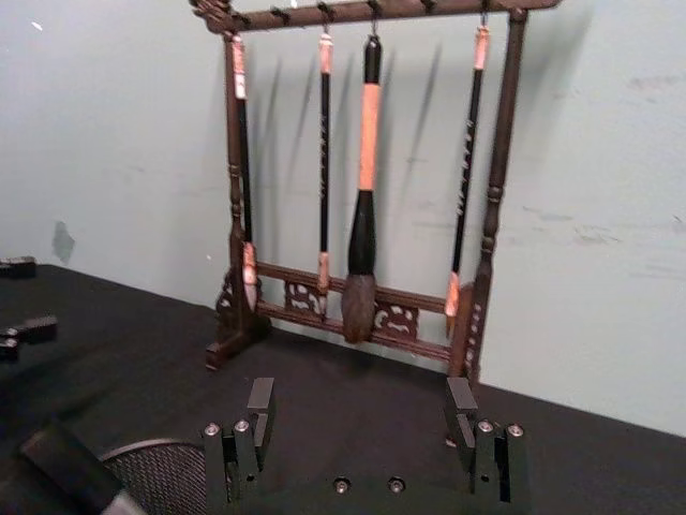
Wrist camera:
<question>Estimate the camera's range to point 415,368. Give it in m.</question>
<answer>Its depth is about 0.447 meters.</answer>
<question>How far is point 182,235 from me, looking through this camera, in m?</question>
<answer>0.572 meters from the camera.</answer>
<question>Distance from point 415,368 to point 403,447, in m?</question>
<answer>It comes to 0.116 meters.</answer>
